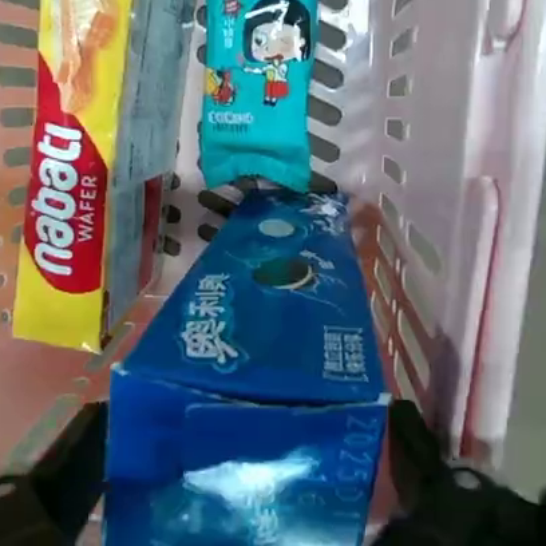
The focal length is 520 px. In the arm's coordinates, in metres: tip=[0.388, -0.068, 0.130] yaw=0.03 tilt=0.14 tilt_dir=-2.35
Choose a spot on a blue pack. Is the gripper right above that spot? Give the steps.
Blue pack: pixel (240, 479)
Where the gripper would land: (254, 408)
Offset right in the picture ≈ 0.006 m (measured parallel to the ground, though from here the point appears left of the landing spot)
Offset up in the picture ≈ 0.016 m (measured parallel to the ground, though from here the point appears below the landing spot)
Picture right, in the arm's axes = (cos(yaw), sin(yaw)) = (cos(0.03), sin(0.03)) = (1.000, 0.030)
Picture up, in the arm's axes = (-sin(yaw), cos(yaw)) = (-0.030, 1.000)
Move = offset right × picture right + offset up × picture up = 0.006 × (1.000, 0.030) + 0.016 × (-0.030, 1.000) = (0.006, 0.016) m
New position = tip + move = (0.388, -0.068) + (0.006, 0.016) = (0.394, -0.052) m
Length of the move = √(0.006² + 0.016²) = 0.017 m
Lined up (within 0.02 m)? 0.017 < 0.02, so yes
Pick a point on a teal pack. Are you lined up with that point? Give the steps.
Teal pack: pixel (258, 103)
Where the gripper would land: (254, 408)
Offset right in the picture ≈ -0.009 m
Offset up in the picture ≈ 0.091 m
Picture right, in the arm's axes = (cos(yaw), sin(yaw)) = (cos(0.03), sin(0.03)) = (1.000, 0.030)
Picture up, in the arm's axes = (-sin(yaw), cos(yaw)) = (-0.030, 1.000)
Move = offset right × picture right + offset up × picture up = -0.009 × (1.000, 0.030) + 0.091 × (-0.030, 1.000) = (-0.012, 0.091) m
New position = tip + move = (0.388, -0.068) + (-0.012, 0.091) = (0.376, 0.023) m
Length of the move = √((-0.012)² + 0.091²) = 0.092 m
Lined up (within 0.02 m)? 0.092 ≥ 0.02, so no
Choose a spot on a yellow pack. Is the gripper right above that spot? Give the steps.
Yellow pack: pixel (68, 192)
Where the gripper would land: (254, 408)
Offset right in the picture ≈ -0.068 m
Offset up in the picture ≈ 0.061 m
Picture right, in the arm's axes = (cos(yaw), sin(yaw)) = (cos(0.03), sin(0.03)) = (1.000, 0.030)
Picture up, in the arm's axes = (-sin(yaw), cos(yaw)) = (-0.030, 1.000)
Move = offset right × picture right + offset up × picture up = -0.068 × (1.000, 0.030) + 0.061 × (-0.030, 1.000) = (-0.070, 0.059) m
New position = tip + move = (0.388, -0.068) + (-0.070, 0.059) = (0.318, -0.009) m
Length of the move = √((-0.070)² + 0.059²) = 0.092 m
Lined up (within 0.02 m)? 0.092 ≥ 0.02, so no
